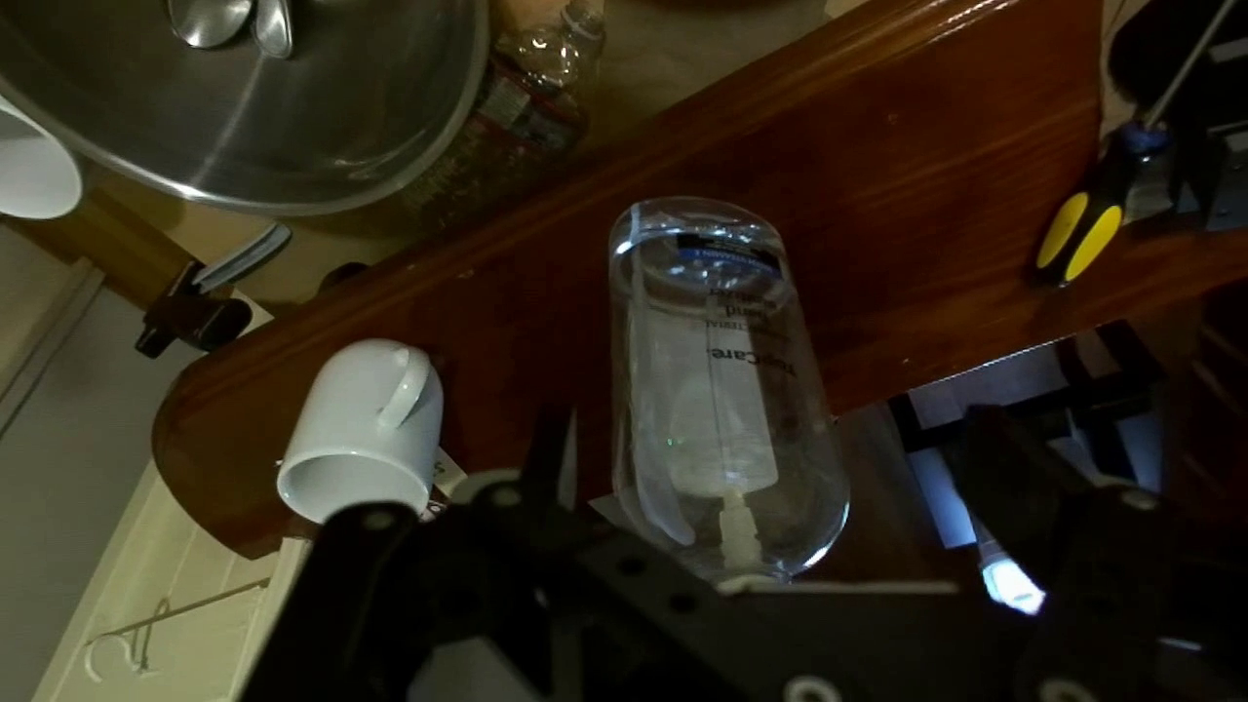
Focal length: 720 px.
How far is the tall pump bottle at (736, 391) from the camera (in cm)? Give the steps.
Physical size: about 9.2 cm
Edge pixels: (611, 386), (824, 396)
Apparent size = sqrt((824 - 611)^2 + (396 - 386)^2) = 213 px
Depth = focal length * physical size / apparent size = 720 * 9.2 / 213 = 31.1 cm
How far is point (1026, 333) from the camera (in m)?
0.472
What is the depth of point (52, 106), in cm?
38.1
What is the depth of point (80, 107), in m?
0.392
